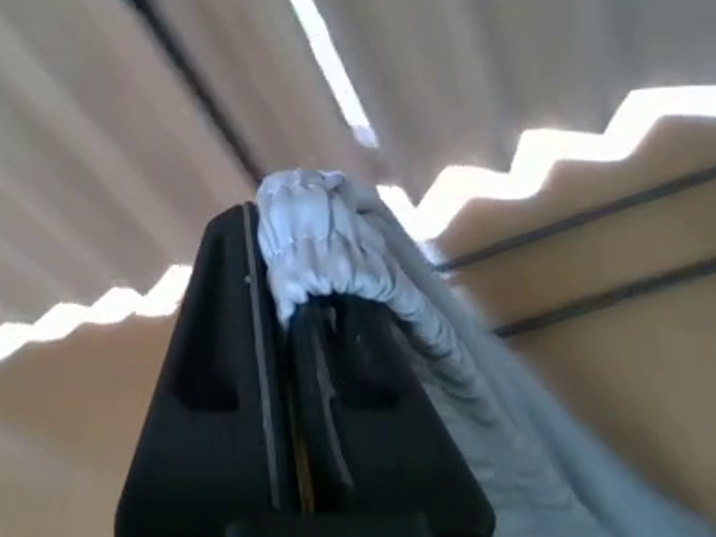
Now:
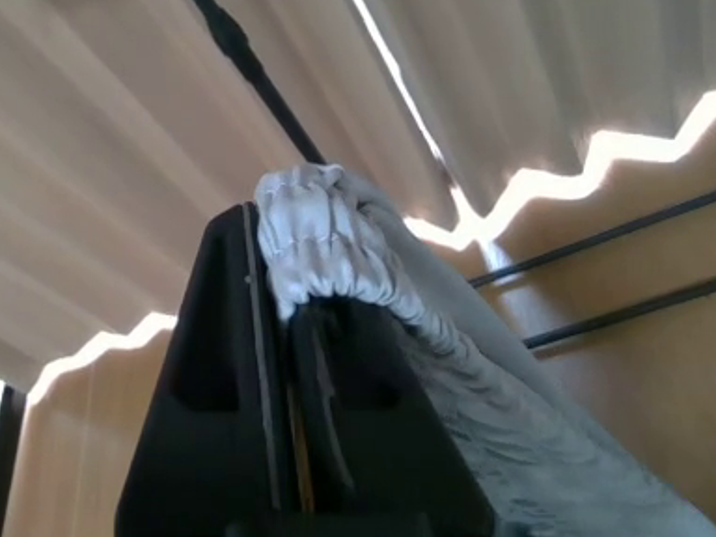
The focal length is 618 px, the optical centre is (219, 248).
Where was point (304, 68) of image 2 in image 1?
[225, 32]
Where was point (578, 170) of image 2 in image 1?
[508, 166]
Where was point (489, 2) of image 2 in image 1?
out of view
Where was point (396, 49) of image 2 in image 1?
[323, 15]
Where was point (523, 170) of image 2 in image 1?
[452, 165]
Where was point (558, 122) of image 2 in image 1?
[493, 118]
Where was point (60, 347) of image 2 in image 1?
out of view
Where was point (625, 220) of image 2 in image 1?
[561, 219]
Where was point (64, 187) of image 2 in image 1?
out of view
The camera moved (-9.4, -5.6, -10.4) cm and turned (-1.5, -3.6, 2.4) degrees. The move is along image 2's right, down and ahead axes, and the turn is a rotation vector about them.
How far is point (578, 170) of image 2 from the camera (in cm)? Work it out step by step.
Same point in image 1: (508, 166)
Lens distortion: small
Without the rotation = (508, 166) rotated by (1.5, 3.6, -2.4) degrees = (554, 133)
Disparity in y = 133 - 170 = -37 px
Pixels from centre = 133 - 248 = -115 px
Depth = (focal length · move down - pixels from centre · move ahead) / disparity = (618 · (-5.6) - (-115) · (-10.4)) / (-37) = (-3460.8 - 1196) / (-37) = -4656.8 / (-37) = 125.9 cm
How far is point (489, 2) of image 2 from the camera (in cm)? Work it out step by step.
Same point in image 1: out of view, so can't triangulate
Depth by eye ≈ 96.9 cm
